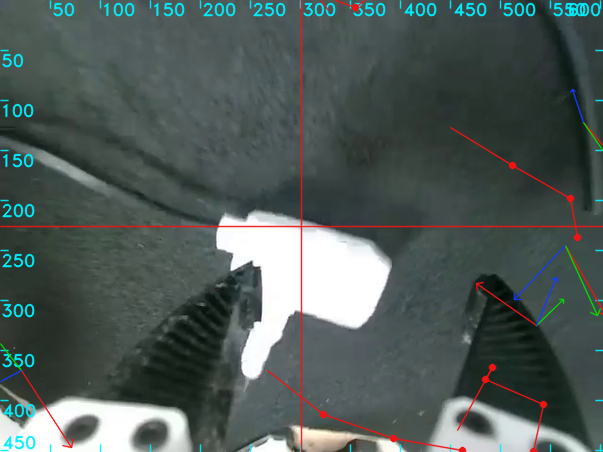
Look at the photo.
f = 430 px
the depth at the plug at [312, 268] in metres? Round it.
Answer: 0.14 metres
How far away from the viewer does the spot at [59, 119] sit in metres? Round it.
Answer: 0.13 metres
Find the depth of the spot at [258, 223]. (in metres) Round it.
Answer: 0.14 metres
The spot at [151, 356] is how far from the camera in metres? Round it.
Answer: 0.09 metres
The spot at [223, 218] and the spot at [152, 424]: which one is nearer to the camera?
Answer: the spot at [152, 424]
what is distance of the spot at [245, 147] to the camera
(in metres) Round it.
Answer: 0.14 metres
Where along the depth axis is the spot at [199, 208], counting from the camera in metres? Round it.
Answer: 0.15 metres
